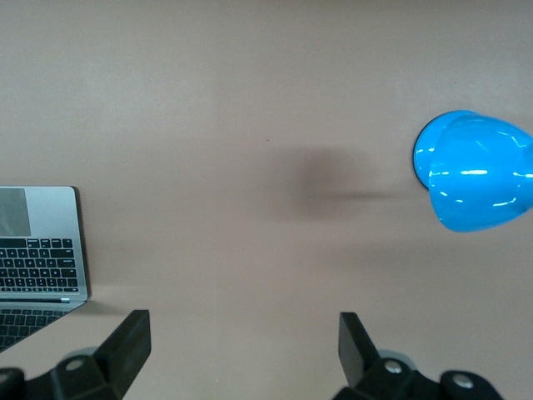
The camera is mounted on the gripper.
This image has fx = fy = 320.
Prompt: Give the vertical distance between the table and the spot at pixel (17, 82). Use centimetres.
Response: Approximately 0.0 cm.

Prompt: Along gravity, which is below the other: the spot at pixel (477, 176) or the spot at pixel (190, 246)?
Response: The spot at pixel (190, 246).

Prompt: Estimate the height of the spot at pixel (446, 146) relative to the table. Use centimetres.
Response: Approximately 22.5 cm.

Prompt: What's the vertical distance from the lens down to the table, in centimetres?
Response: Approximately 53.9 cm.

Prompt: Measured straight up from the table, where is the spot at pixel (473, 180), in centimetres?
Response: Approximately 24.5 cm.

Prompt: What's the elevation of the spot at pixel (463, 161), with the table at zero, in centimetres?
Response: Approximately 23.8 cm.

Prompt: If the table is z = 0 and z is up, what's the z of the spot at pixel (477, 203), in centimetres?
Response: Approximately 24.6 cm.

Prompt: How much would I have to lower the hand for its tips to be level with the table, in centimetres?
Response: Approximately 39.0 cm.

